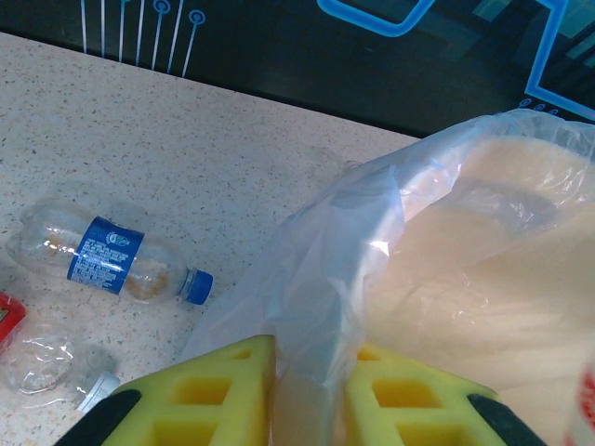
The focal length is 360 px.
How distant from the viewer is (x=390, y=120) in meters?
0.59

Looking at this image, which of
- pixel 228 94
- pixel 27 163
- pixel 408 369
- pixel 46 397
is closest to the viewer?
pixel 408 369

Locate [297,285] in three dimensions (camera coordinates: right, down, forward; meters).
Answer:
(0.000, 0.016, 0.089)

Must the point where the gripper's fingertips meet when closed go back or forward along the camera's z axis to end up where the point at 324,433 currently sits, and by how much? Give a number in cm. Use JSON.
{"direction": "back", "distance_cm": 2.7}

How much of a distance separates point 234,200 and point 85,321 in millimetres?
192

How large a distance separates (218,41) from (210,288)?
284 millimetres

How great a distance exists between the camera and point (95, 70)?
40.7cm

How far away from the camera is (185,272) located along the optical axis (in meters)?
0.33

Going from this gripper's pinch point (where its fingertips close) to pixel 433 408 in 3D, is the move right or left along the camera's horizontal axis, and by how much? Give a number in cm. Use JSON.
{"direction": "right", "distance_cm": 2.1}

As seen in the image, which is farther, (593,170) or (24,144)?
(24,144)

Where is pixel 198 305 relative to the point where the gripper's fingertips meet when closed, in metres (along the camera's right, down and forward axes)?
(-0.099, 0.047, 0.263)

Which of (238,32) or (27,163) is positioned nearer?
(27,163)

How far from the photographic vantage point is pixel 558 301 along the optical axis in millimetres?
225

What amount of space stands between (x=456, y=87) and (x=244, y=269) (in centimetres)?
41.4

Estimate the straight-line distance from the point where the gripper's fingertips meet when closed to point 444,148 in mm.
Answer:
78

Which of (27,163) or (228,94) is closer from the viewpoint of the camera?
(27,163)

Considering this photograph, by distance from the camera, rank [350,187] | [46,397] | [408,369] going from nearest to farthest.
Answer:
1. [408,369]
2. [350,187]
3. [46,397]

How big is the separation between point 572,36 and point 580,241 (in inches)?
16.92

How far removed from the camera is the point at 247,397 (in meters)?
0.06

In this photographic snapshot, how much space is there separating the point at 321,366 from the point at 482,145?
0.10 metres

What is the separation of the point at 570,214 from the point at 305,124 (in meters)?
0.39

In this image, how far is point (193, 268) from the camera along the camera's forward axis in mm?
340

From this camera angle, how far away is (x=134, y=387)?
0.211 ft

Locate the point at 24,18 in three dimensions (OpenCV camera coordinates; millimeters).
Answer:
(-282, -212, 371)

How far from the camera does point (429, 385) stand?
0.215ft

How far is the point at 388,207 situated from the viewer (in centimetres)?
9.3

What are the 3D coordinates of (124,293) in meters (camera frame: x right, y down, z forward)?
(-0.148, 0.060, 0.307)
